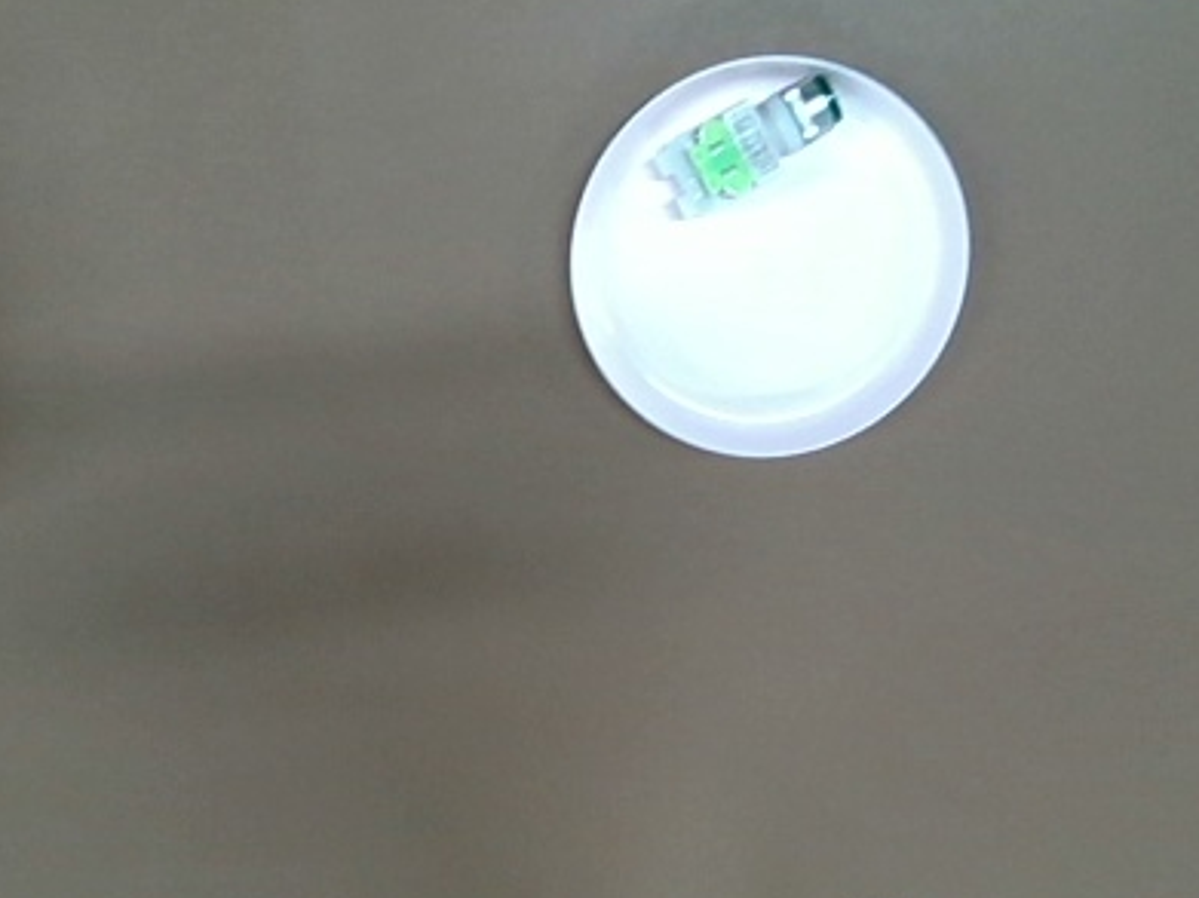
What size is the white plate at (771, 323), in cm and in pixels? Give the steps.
True size: about 18.3 cm
Opposite edges: (769, 56), (769, 455)
Size in pixels = 455 - 56 = 399 px
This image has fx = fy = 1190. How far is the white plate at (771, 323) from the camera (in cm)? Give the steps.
Distance from the camera = focal length * true size / size in pixels = 1190 * 18.3 / 399 = 54.6 cm
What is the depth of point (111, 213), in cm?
56.5
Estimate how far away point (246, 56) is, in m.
0.543
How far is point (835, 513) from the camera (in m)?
0.601
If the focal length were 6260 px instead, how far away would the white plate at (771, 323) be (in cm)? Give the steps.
Distance from the camera = focal length * true size / size in pixels = 6260 * 18.3 / 399 = 287.1 cm
